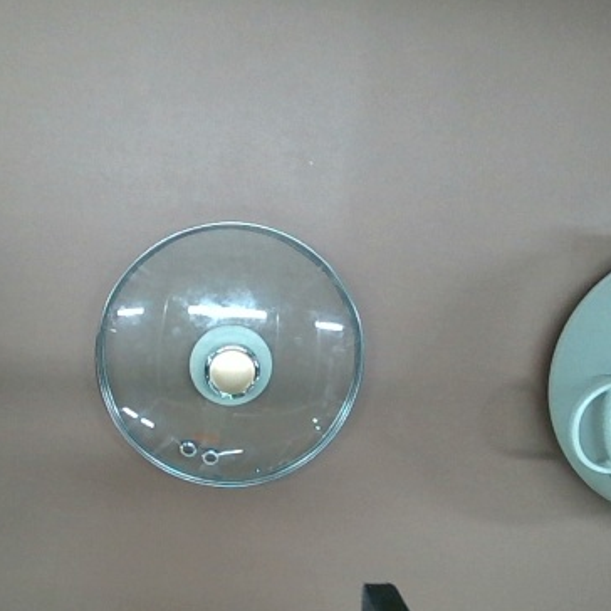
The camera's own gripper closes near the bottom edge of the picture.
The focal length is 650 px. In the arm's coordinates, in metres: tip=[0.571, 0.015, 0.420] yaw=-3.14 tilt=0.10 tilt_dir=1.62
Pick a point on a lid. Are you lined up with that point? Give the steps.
Lid: pixel (229, 341)
Spot straight below the gripper: (199, 338)
Gap right in the picture ≈ 0.025 m
Gap up in the picture ≈ -0.001 m
Picture right, in the arm's axes = (cos(yaw), sin(yaw)) = (cos(-3.14), sin(-3.14)) = (-1.000, -0.002)
Picture up, in the arm's axes = (-sin(yaw), cos(yaw)) = (0.002, -1.000)
Move = gap right * picture right + gap up * picture up = 0.025 * (-1.000, -0.002) + (-0.001) * (0.002, -1.000) = (-0.025, 0.001) m
New position = tip + move = (0.571, 0.015) + (-0.025, 0.001) = (0.546, 0.016) m
Distance to move = sqrt((-0.025)^2 + 0.001^2) = 0.025 m
Lined up (within 0.02 m)? 0.025 >= 0.02, so no
